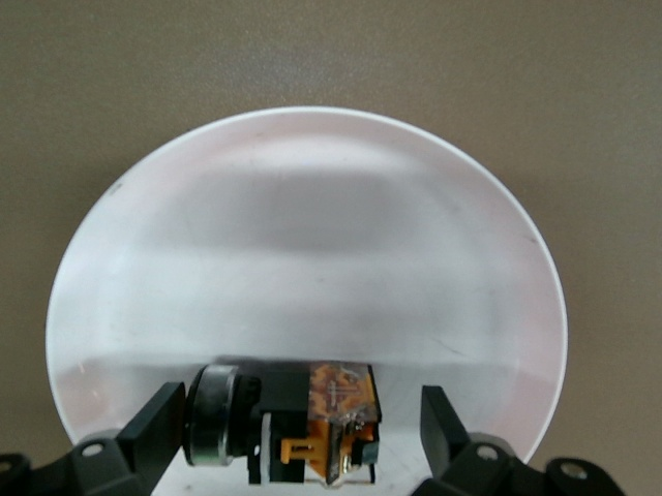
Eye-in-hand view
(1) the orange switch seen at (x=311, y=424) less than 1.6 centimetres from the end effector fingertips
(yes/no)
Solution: No.
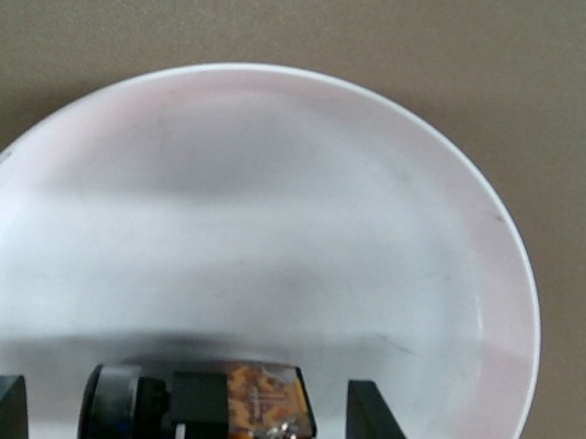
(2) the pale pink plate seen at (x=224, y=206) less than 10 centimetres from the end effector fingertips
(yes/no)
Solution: Yes.
